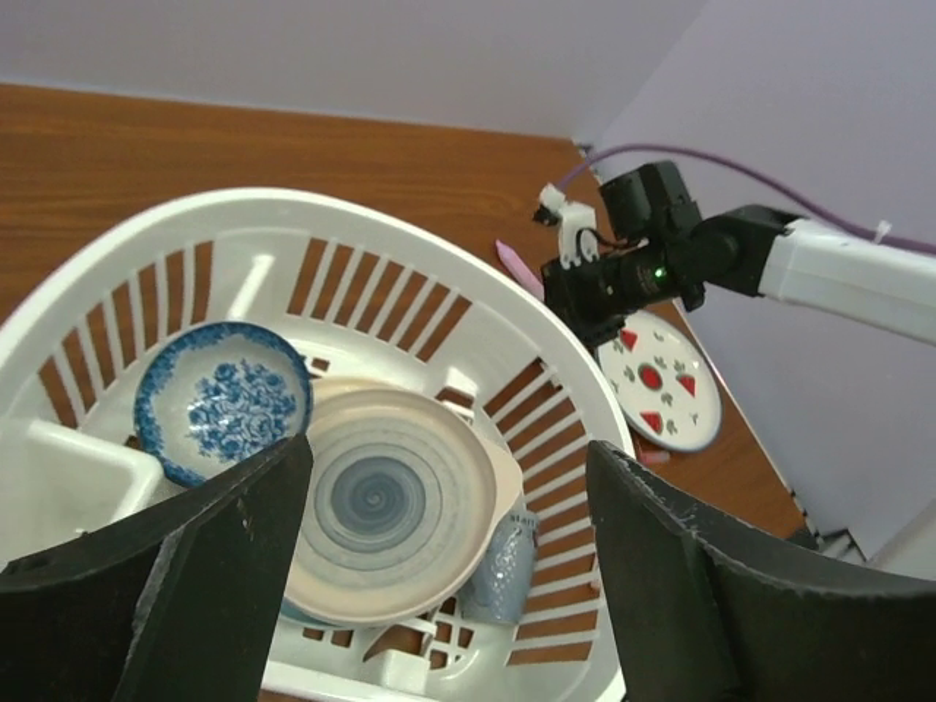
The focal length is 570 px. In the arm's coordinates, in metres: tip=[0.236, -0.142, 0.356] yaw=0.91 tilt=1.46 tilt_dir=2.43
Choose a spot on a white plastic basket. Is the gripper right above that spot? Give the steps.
White plastic basket: at (294, 205)
Going straight down, the gripper lands at: (251, 635)
Gap right in the image ≈ -0.048 m (measured in the arm's xy plane; from this camera angle, the point appears right of the landing spot)
Gap up in the image ≈ 0.264 m
Image right, in the arm's axes = (cos(yaw), sin(yaw)) = (cos(0.91), sin(0.91)) = (0.614, 0.790)
Image up, in the arm's axes = (-sin(yaw), cos(yaw)) = (-0.790, 0.614)
Move = gap right × image right + gap up × image up = -0.048 × (0.614, 0.790) + 0.264 × (-0.790, 0.614) = (-0.238, 0.124) m
New position = tip + move = (0.236, -0.142) + (-0.238, 0.124) = (-0.002, -0.018) m
Length of the move = √((-0.238)² + 0.124²) = 0.268 m
Lined up (within 0.02 m)? 0.268 ≥ 0.02, so no
